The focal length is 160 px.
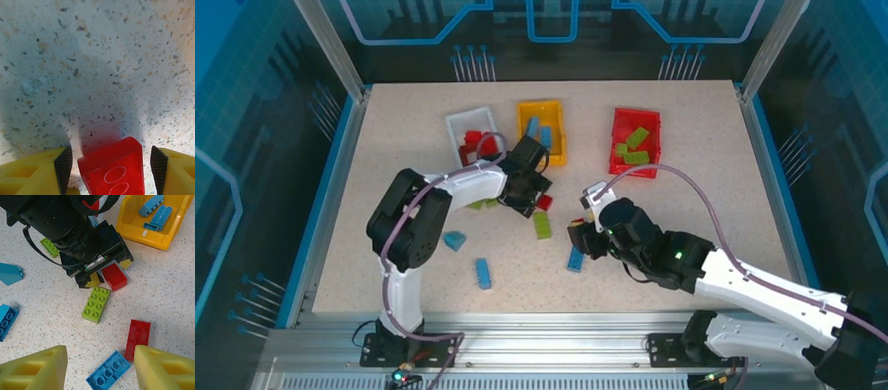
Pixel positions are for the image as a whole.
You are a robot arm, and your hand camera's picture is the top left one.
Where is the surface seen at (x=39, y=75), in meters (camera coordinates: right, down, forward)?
(-0.024, -0.009, 0.069)

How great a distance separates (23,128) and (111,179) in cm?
5.5

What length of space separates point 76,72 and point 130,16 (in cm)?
3.5

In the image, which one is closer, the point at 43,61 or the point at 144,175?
the point at 43,61

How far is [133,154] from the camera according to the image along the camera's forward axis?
0.090 metres

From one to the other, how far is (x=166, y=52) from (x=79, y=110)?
57 millimetres

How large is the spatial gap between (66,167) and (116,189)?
34mm

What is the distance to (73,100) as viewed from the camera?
0.260ft

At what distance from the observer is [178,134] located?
12.6cm

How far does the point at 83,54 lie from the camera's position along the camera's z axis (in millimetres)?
70

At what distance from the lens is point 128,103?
92 mm

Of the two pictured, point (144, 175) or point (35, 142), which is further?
point (144, 175)

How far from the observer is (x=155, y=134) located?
11.5cm

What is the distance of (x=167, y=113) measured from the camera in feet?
0.356

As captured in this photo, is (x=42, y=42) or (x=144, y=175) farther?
(x=144, y=175)

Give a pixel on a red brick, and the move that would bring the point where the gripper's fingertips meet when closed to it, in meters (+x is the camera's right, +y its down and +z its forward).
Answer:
[113, 172], offset (0.001, 0.008, -0.005)

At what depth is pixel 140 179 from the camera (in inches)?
3.91

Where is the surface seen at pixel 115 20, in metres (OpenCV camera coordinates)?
(0.008, -0.033, 0.068)
